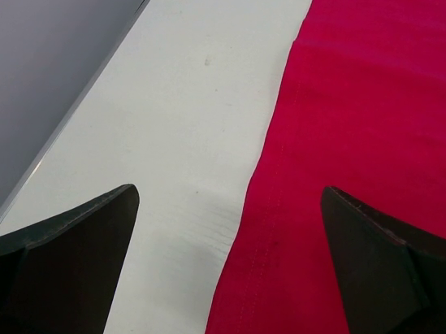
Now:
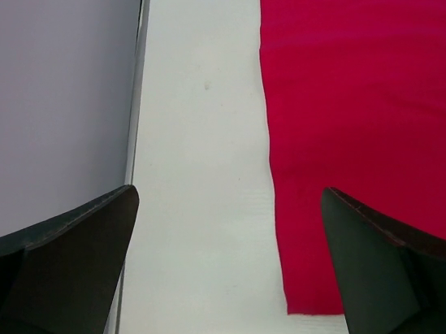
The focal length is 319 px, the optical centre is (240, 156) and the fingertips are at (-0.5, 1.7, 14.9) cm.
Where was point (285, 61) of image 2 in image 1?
[320, 67]
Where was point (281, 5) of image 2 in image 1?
[340, 4]
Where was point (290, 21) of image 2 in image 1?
[344, 25]
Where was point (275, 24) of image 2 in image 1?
[323, 22]
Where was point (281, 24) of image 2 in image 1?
[331, 24]
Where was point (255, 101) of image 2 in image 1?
[261, 102]
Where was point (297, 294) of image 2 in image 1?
out of view
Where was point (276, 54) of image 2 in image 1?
[310, 56]
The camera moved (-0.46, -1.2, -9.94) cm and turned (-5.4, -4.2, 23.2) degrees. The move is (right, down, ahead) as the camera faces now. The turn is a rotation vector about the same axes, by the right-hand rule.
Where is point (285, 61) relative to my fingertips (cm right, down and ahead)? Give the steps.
Match in image 1: (320, 67)
Lens distortion: small
Without the rotation = (320, 67) rotated by (5.4, 4.2, -23.2) degrees = (298, 2)
Parallax in y = 2 - 61 = -59 px
Pixels from centre = 2 - 156 = -154 px
Depth = (focal length · move down - pixels from centre · move ahead) / parallax = (319 · (-1.2) - (-154) · (-9.94)) / (-59) = (-382.8 - 1530.76) / (-59) = -1913.56 / (-59) = 32.4 cm
Right of the camera = (x - centre x) · depth / focal length = (285 - 240) · 32.4 / 319 = 4.6 cm
Down from the camera = (y - centre y) · depth / focal length = (61 - 156) · 32.4 / 319 = -9.6 cm
Offset = (right, down, depth) - fingertips = (4.6, -9.6, 32.4) - (-0.5, 1.7, 14.9) = (5.1, -11.3, 17.5) cm
Between the fingers? no
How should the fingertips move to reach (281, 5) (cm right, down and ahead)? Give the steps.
Match in image 1: (340, 4)
Lens distortion: small
Without the rotation = (340, 4) rotated by (5.4, 4.2, -23.2) degrees = (292, -72)
Parallax in y = -72 - 5 = -77 px
Pixels from centre = -72 - 156 = -228 px
Depth = (focal length · move down - pixels from centre · move ahead) / parallax = (319 · (-1.2) - (-228) · (-9.94)) / (-77) = (-382.8 - 2266.32) / (-77) = -2649.12 / (-77) = 34.4 cm
Right of the camera ≈ 4.5 cm
Down from the camera ≈ -16.5 cm
Offset = (right, down, depth) - fingertips = (4.5, -16.5, 34.4) - (-0.5, 1.7, 14.9) = (5.0, -18.2, 19.5) cm
Between the fingers? no
